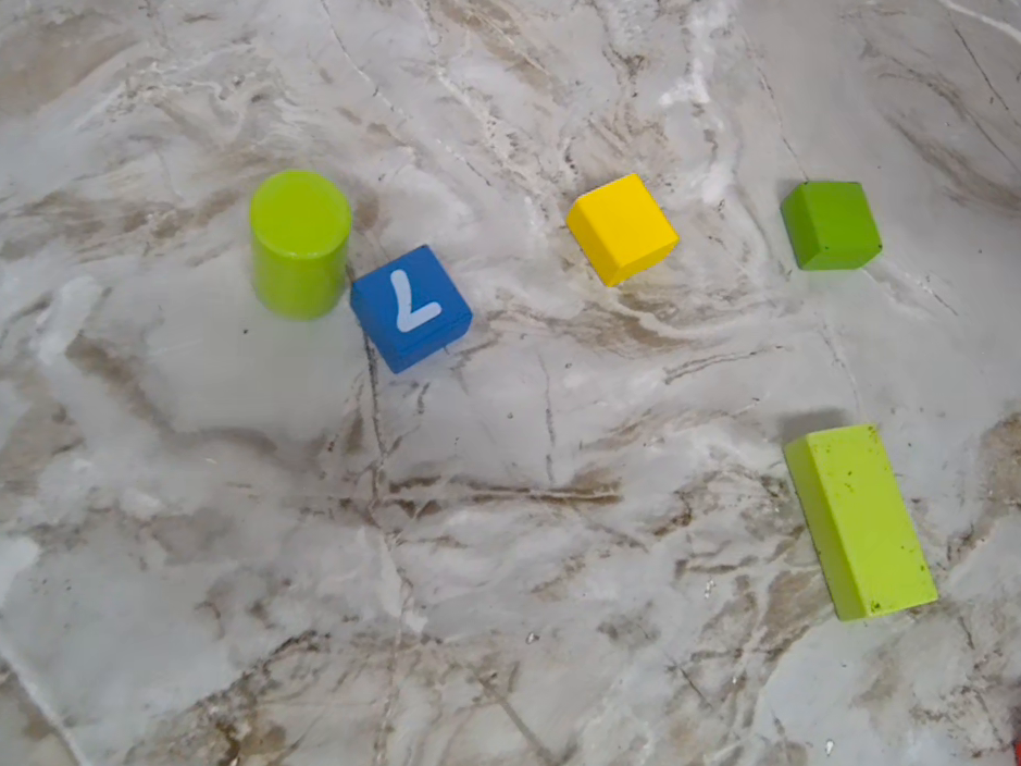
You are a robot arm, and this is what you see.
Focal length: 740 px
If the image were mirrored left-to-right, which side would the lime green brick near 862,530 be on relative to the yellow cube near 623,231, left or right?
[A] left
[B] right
[A]
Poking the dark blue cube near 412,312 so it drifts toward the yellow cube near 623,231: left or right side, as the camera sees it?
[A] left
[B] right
[A]
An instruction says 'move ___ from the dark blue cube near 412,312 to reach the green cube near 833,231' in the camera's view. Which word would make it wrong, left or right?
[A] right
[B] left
[B]
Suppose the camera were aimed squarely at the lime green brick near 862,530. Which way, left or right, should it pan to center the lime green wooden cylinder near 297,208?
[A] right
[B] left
[B]
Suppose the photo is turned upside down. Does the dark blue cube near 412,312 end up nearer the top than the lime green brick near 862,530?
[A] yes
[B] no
[B]
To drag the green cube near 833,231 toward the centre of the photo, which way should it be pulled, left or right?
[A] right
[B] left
[B]
